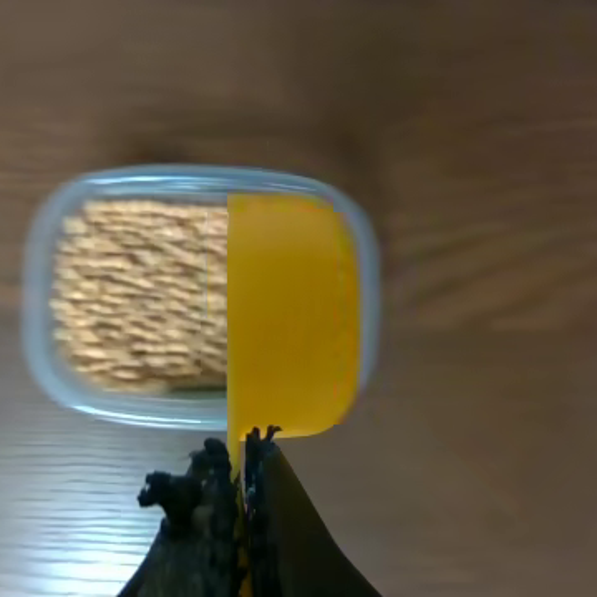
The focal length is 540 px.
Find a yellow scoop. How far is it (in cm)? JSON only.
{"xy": [296, 315], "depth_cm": 12.2}
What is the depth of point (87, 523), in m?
0.323
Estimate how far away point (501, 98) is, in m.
0.318
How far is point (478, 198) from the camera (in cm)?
31.8
